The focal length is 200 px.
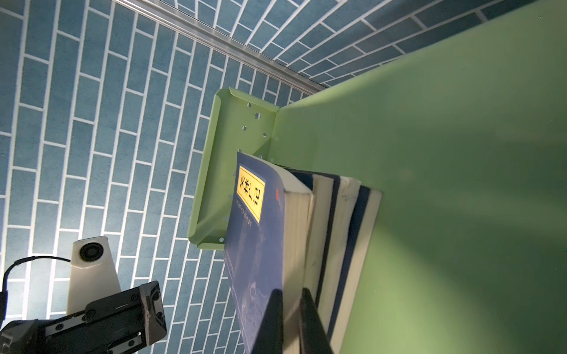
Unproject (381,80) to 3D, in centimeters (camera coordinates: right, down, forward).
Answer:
(6.0, -6.3, 12.9)

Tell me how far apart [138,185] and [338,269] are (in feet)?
1.924

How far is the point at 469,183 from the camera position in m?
0.082

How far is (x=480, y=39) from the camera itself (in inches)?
3.38

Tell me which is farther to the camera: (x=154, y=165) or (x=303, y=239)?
(x=154, y=165)

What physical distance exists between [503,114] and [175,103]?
0.604 metres

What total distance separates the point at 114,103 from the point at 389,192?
61.3 centimetres

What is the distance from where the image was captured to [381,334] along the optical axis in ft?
0.337

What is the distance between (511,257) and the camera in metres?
0.068

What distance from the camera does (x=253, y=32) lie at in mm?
458

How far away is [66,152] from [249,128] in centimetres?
48.0

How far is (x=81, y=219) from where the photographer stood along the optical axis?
488 mm

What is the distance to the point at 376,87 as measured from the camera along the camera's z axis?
0.131 metres

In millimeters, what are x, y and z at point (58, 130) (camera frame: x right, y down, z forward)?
(-504, -114, 440)

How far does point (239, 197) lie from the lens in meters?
0.215

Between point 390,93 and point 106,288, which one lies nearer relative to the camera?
point 390,93

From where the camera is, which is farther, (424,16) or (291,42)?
(291,42)

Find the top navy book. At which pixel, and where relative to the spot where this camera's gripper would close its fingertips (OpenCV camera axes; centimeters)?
(258, 245), offset (-1.9, -1.1, 4.4)
